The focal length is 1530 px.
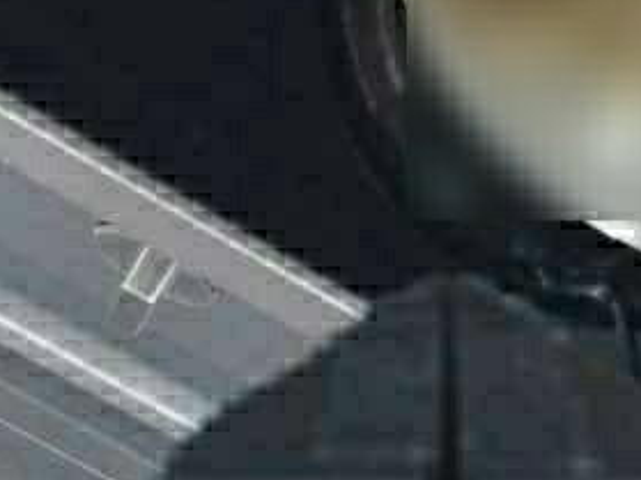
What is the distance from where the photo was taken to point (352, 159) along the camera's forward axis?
0.465 meters

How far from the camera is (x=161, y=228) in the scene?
45.5 cm

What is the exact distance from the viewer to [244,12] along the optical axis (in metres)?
0.465

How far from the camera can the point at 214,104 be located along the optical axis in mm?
455

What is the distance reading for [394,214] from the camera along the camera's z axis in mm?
464

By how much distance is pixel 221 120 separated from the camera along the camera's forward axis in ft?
1.489

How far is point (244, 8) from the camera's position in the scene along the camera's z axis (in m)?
0.465

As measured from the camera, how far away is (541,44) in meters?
0.490

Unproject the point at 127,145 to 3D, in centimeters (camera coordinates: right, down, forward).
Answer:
(-5.5, -2.7, 44.4)

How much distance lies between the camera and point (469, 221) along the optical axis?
469mm
